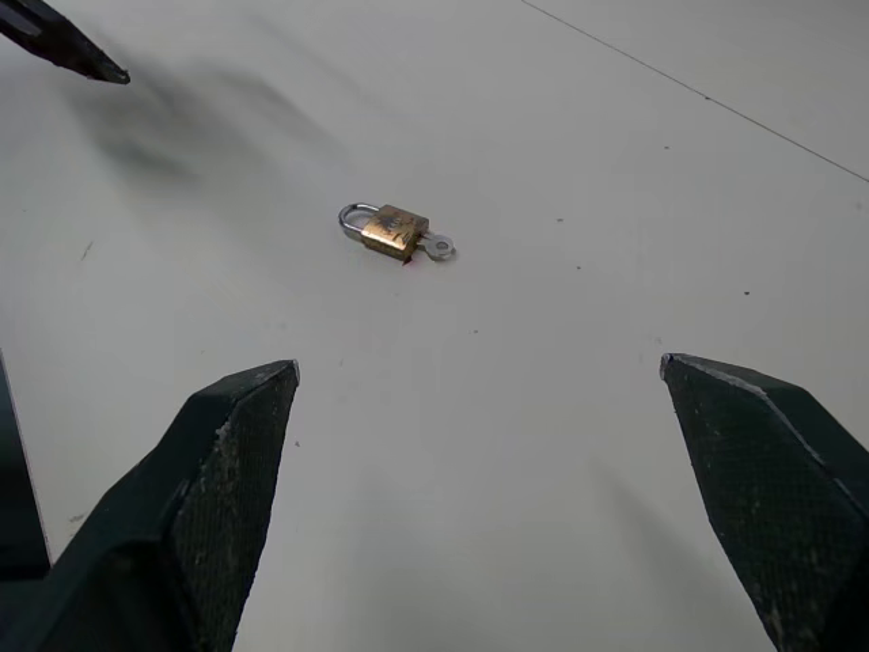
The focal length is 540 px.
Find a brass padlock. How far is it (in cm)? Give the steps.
Position in the image: (394, 231)
Edge pixels: (340, 213), (454, 253)
Size in pixels = √((454 − 340)² + (253 − 213)²) = 121 px
Actual size ≈ 5.4 cm
Distance from the camera = focal length × actual size / size in pixels = 540 × 5.4 / 121 = 24.1 cm
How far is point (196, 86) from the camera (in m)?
0.310
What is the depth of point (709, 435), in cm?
8.5
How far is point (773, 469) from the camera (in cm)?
6.9
